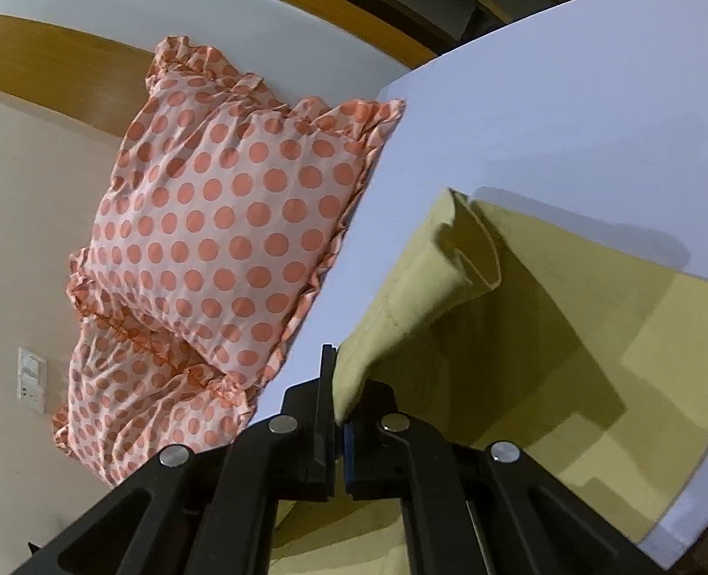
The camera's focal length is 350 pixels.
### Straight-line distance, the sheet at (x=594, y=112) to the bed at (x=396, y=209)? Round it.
Approximately 20 cm.

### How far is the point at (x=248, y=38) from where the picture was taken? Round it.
It's roughly 48 cm from the lens.

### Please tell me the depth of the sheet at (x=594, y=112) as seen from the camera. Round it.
The camera is 14 cm from the sheet at (x=594, y=112).

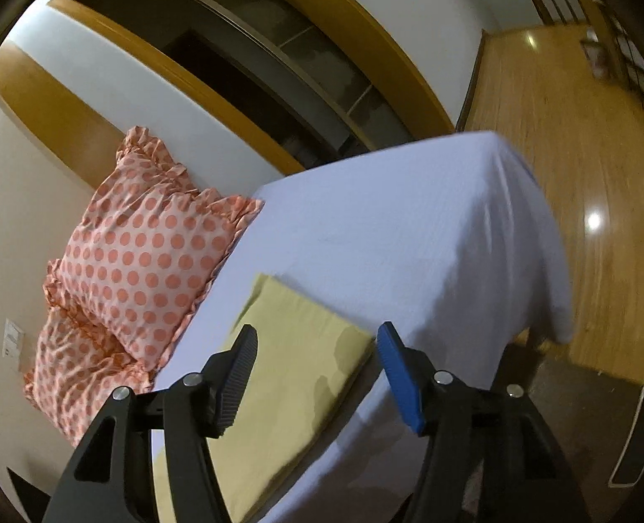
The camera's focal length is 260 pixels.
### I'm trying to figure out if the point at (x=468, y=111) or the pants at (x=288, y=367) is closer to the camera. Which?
The pants at (x=288, y=367) is the nearer one.

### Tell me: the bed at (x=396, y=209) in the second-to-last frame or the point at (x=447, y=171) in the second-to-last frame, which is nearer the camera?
Closer: the point at (x=447, y=171) in the second-to-last frame

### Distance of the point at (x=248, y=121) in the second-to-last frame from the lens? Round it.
The camera is 40 cm from the point at (x=248, y=121) in the second-to-last frame.

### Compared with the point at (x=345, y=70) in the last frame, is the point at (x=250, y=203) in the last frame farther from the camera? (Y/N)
N

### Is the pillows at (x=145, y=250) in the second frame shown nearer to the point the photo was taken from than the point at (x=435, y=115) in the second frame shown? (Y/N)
Y

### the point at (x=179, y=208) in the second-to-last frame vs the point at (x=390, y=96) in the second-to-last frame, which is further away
The point at (x=390, y=96) in the second-to-last frame is the more distant one.

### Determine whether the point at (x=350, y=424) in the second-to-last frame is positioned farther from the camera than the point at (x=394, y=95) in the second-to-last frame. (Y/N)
N

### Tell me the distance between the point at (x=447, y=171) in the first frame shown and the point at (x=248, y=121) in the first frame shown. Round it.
Estimated: 27 cm.

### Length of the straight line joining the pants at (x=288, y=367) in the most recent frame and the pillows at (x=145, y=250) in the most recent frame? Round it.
That's roughly 39 cm.

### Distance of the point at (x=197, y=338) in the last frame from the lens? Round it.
The camera is 35 cm from the point at (x=197, y=338) in the last frame.

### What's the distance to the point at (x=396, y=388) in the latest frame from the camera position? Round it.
Close to 9 cm.

